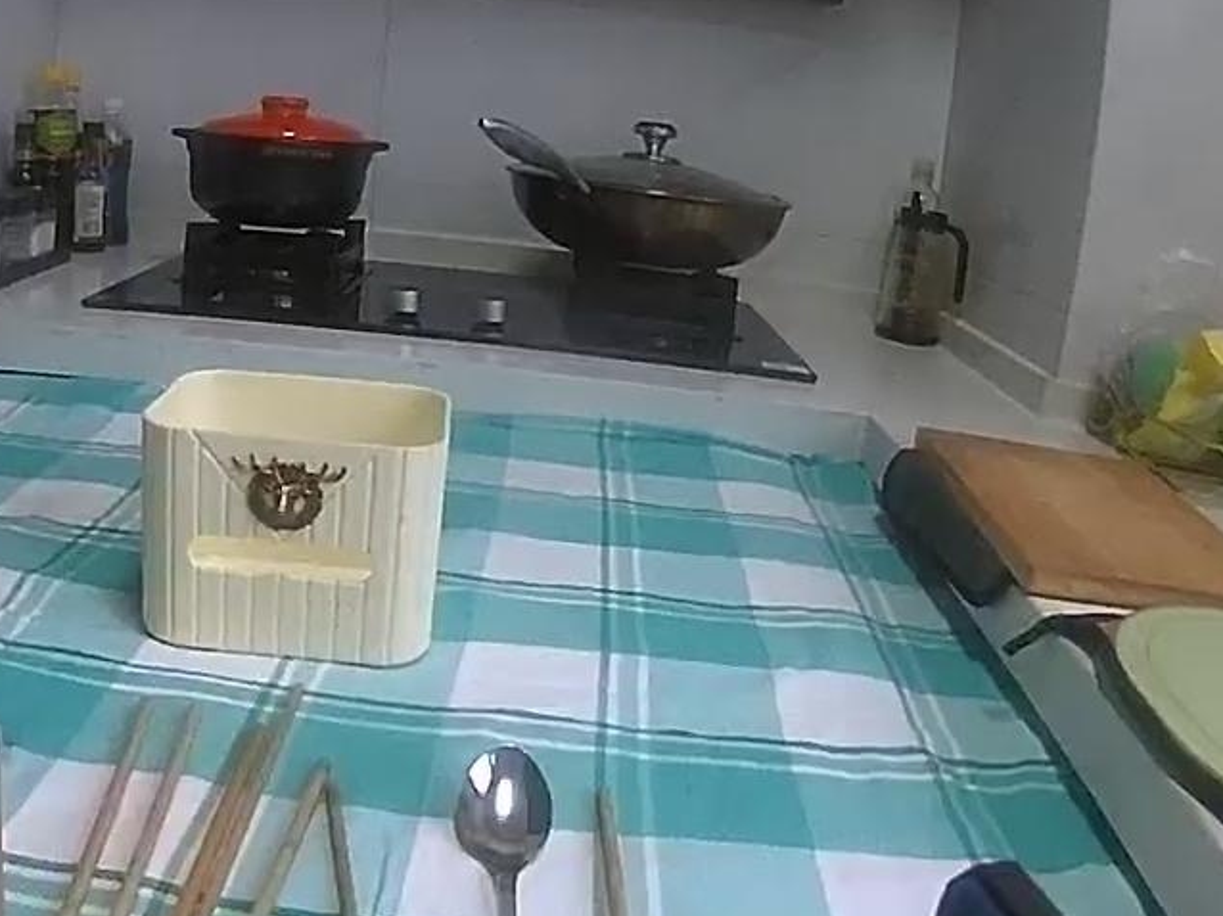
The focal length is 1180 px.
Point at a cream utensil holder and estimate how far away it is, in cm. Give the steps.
Location: (286, 491)
Endpoints: (143, 504), (441, 528)
Span in pixels = √((441 - 143)² + (528 - 504)²) = 299 px
True span ≈ 15.5 cm
Distance from the camera = focal length · true span / span in pixels = 1180 · 15.5 / 299 = 61.2 cm
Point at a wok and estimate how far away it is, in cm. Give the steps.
Location: (627, 213)
Endpoints: (514, 193), (783, 199)
Span in pixels = √((783 - 514)² + (199 - 193)²) = 269 px
True span ≈ 29.1 cm
Distance from the camera = focal length · true span / span in pixels = 1180 · 29.1 / 269 = 127.7 cm
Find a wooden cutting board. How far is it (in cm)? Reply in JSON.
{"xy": [1085, 526], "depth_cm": 70.3}
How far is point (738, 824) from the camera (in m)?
0.51
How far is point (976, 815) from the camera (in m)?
0.52
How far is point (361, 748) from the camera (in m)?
0.55
